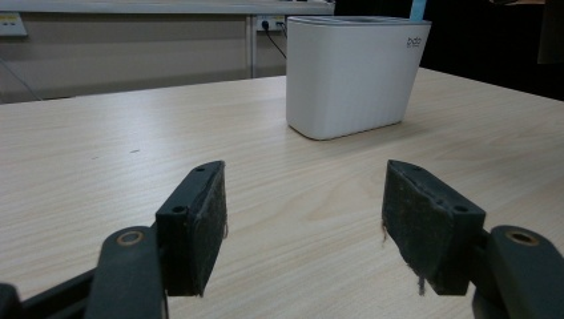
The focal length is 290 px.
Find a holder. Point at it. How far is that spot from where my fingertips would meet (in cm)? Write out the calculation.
Where the fingertips would meet: at (306, 178), depth ≈ 11.4 cm
Holder: at (355, 68), depth ≈ 27.1 cm
Ahead = object depth - fingertip depth = 27.1 - 11.4 = 15.7 cm
Right of the fingertips ≈ 6.0 cm
Down from the fingertips ≈ -9.3 cm
Total distance = sqrt(ahead^2 + right^2 + down^2) = sqrt(15.7^2 + 6.0^2 + (-9.3)^2) = 19.2 cm
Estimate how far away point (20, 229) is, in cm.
17.5
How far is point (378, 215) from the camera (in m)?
0.20
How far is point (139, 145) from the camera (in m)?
0.28
